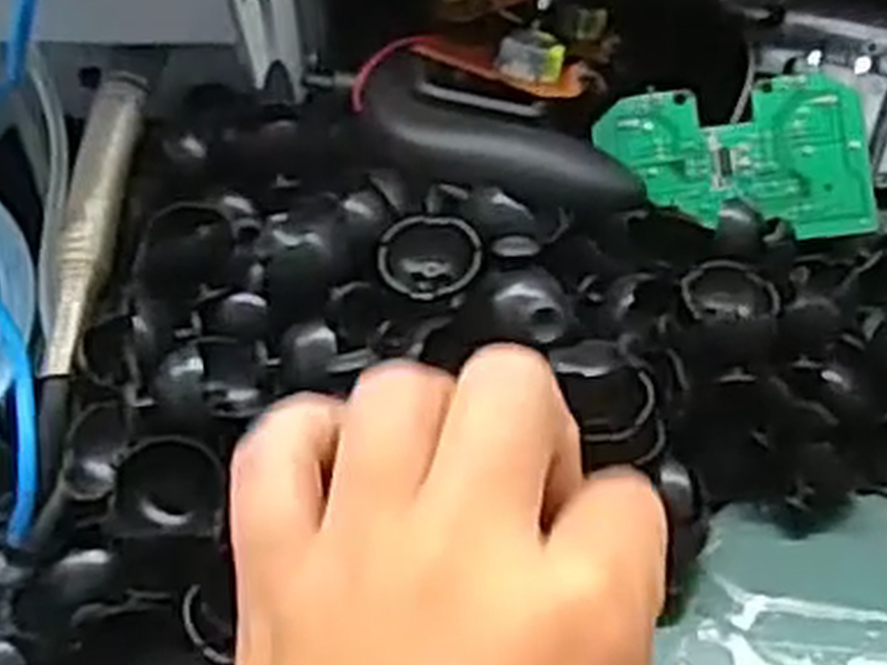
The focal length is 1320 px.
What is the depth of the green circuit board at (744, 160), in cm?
43.8
